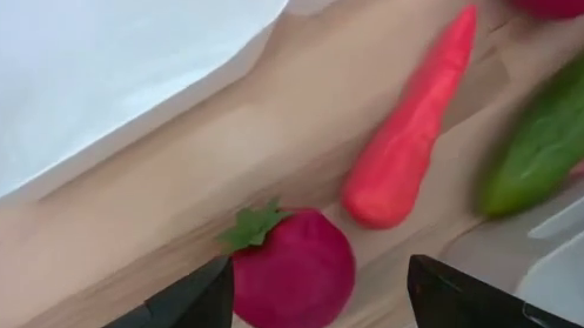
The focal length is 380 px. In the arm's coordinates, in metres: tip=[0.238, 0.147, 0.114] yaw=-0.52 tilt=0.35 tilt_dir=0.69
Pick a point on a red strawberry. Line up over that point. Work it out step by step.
Red strawberry: pixel (294, 273)
Where the gripper would land: (291, 247)
Gap right in the image ≈ 0.001 m
Gap up in the image ≈ -0.011 m
Image right, in the arm's axes = (cos(yaw), sin(yaw)) = (cos(-0.52), sin(-0.52)) = (0.868, -0.497)
Image up, in the arm's axes = (-sin(yaw), cos(yaw)) = (0.497, 0.868)
Move = gap right × image right + gap up × image up = 0.001 × (0.868, -0.497) + (-0.011) × (0.497, 0.868) = (-0.005, -0.010) m
Target = tip + move = (0.238, 0.147) + (-0.005, -0.010) = (0.233, 0.137) m
Distance to move = √((-0.005)² + (-0.010)²) = 0.011 m
Lined up to begin with (within 0.02 m)? 0.011 < 0.02, so yes
